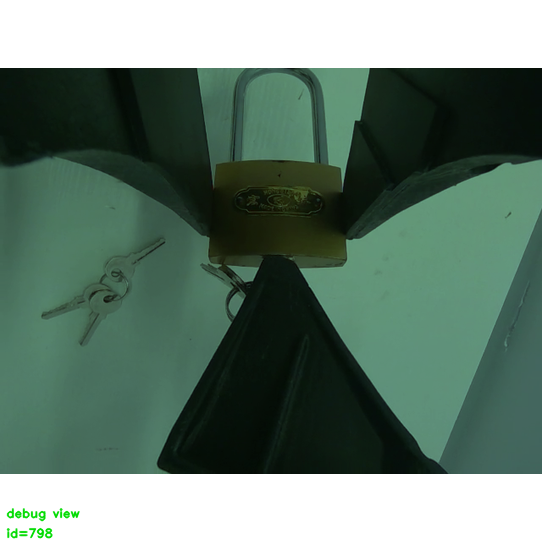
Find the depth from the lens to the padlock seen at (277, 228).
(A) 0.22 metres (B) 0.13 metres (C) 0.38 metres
B
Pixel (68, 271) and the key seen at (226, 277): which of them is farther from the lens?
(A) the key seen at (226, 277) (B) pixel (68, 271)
B
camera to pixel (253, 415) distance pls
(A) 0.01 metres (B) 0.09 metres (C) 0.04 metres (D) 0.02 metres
B
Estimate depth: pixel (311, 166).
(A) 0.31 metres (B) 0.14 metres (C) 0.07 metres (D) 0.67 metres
B
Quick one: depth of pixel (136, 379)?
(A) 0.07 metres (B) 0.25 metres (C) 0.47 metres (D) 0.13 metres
B
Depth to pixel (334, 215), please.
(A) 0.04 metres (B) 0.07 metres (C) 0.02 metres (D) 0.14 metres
D
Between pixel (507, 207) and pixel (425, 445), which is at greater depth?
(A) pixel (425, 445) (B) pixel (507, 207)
A
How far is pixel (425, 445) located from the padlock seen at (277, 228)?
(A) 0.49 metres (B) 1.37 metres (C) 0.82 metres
A
